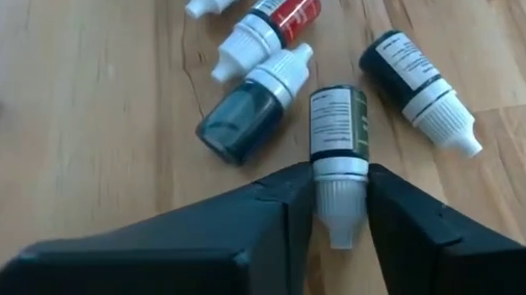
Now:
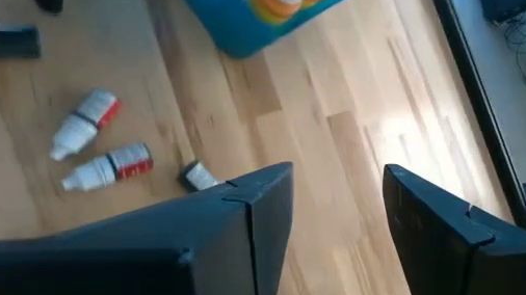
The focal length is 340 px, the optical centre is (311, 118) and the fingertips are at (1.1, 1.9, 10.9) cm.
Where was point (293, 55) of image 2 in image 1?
out of view
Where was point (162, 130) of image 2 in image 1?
[346, 0]
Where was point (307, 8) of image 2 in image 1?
out of view
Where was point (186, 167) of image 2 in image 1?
[378, 40]
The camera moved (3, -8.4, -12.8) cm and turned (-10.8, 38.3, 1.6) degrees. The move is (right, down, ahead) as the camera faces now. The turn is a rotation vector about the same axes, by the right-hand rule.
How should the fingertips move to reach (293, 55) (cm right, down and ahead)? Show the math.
Same point in image 1: out of view, so can't triangulate
Depth ≈ 32.5 cm
Right of the camera = (x − centre x) × depth / focal length = (293 − 311) × 32.5 / 340 = -1.7 cm
Down from the camera = (y − centre y) × depth / focal length = (55 − 118) × 32.5 / 340 = -6.0 cm
Offset = (right, down, depth) − fingertips = (-1.7, -6.0, 32.5) − (1.1, 1.9, 10.9) = (-2.8, -7.9, 21.6) cm
Is that point where the fingertips would close? no
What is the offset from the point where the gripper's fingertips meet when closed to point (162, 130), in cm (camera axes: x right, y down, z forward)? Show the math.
Same point in image 1: (346, 0)
Lens distortion: small
Without the rotation = (346, 0) rotated by (10.8, -38.3, -1.6) degrees = (78, -110)
Disparity in y = -110 − 130 = -240 px
Pixels from centre = -110 − 118 = -228 px
Depth = (focal length × move down − pixels from centre × move ahead) / disparity = (340 × (-8.4) − (-228) × (-12.8)) / (-240) = (-2856 − 2918.4) / (-240) = -5774.4 / (-240) = 24.1 cm
Right of the camera = (x − centre x) × depth / focal length = (162 − 311) × 24.1 / 340 = -10.6 cm
Down from the camera = (y − centre y) × depth / focal length = (130 − 118) × 24.1 / 340 = 0.9 cm
Offset = (right, down, depth) − fingertips = (-10.6, 0.9, 24.1) − (1.1, 1.9, 10.9) = (-11.7, -1.0, 13.2) cm
Is that point where the fingertips would close? no
